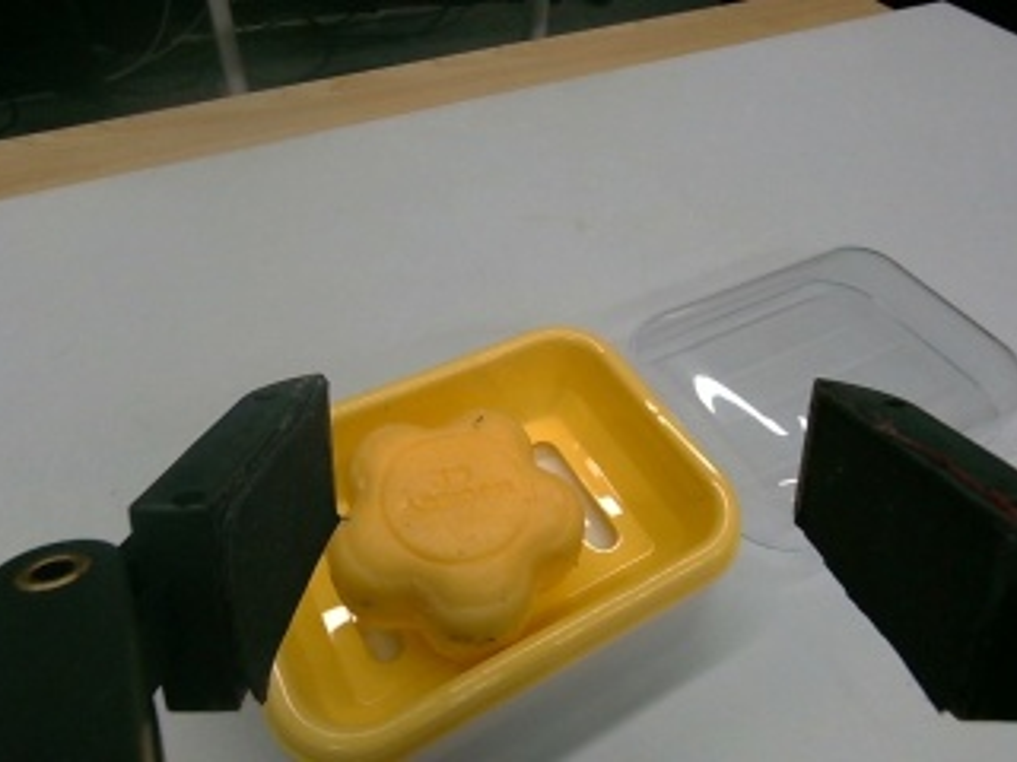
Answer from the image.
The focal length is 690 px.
From the camera's angle, does the lid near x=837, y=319 head right if it's pushed away from the flower-shaped yellow soap?
Yes
If the image's left-right axis were kept as is, which side of the lid would the flower-shaped yellow soap be on: left or right?
Left
If this were one lens of a stereo pair, which would show the larger disparity between left and right images: the flower-shaped yellow soap or the lid?
The flower-shaped yellow soap
Trimming the picture strip by strip from its bottom, does the flower-shaped yellow soap survive longer than the lid?
No
